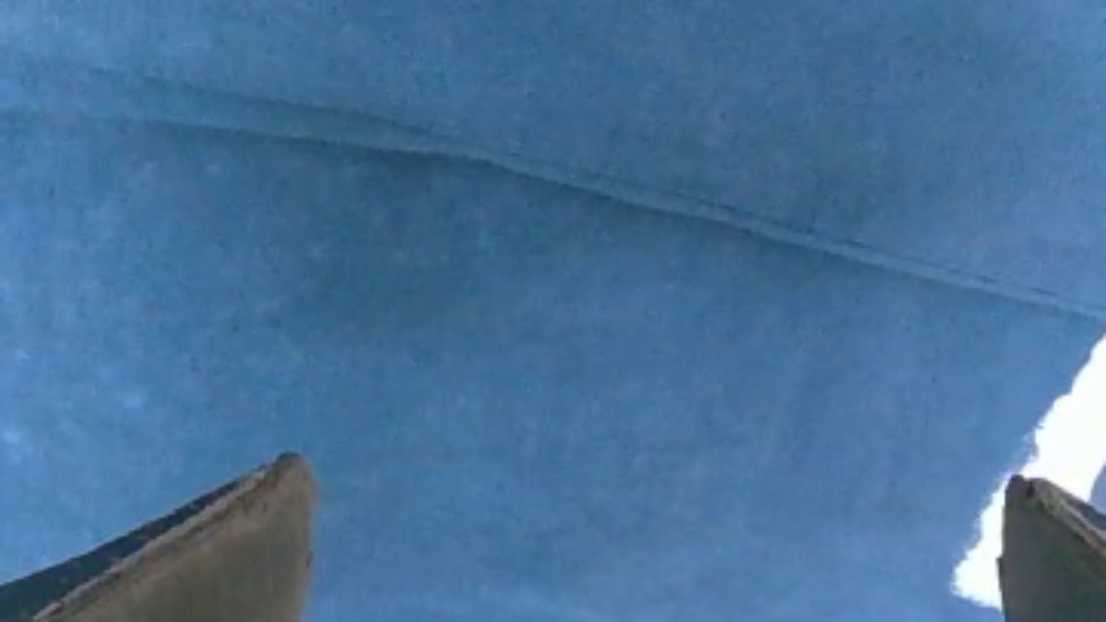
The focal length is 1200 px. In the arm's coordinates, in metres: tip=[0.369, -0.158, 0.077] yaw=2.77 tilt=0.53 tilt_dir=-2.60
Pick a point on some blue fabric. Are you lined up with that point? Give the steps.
Blue fabric: at (598, 78)
Where the gripper would land: (541, 296)
Offset right in the image ≈ 0.011 m
Offset up in the image ≈ 0.036 m
Image right, in the arm's axes = (cos(yaw), sin(yaw)) = (cos(2.77), sin(2.77)) = (-0.932, 0.363)
Image up, in the arm's axes = (-sin(yaw), cos(yaw)) = (-0.363, -0.932)
Move = offset right × image right + offset up × image up = 0.011 × (-0.932, 0.363) + 0.036 × (-0.363, -0.932) = (-0.023, -0.030) m
Target = tip + move = (0.369, -0.158) + (-0.023, -0.030) = (0.346, -0.188) m
Length of the move = √((-0.023)² + (-0.030)²) = 0.038 m
Lined up (within 0.02 m)? 0.038 ≥ 0.02, so no
